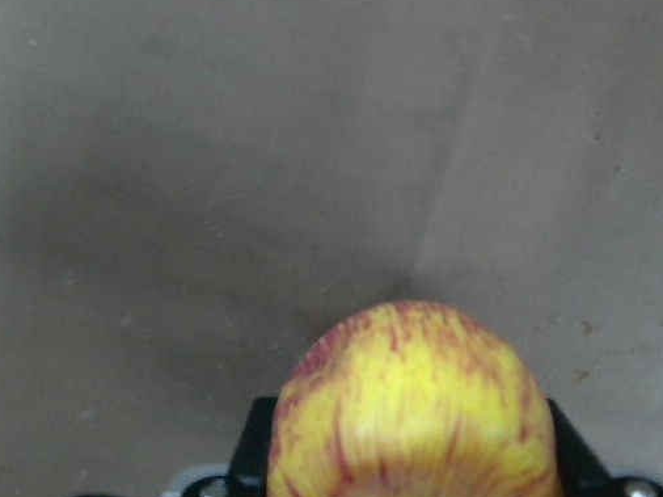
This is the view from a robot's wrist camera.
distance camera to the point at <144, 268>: 16.0 cm
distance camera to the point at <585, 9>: 14.7 cm
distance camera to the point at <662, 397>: 16.8 cm
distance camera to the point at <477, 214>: 15.7 cm
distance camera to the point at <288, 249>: 15.9 cm
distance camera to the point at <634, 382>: 16.7 cm
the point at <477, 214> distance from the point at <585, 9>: 5.7 cm
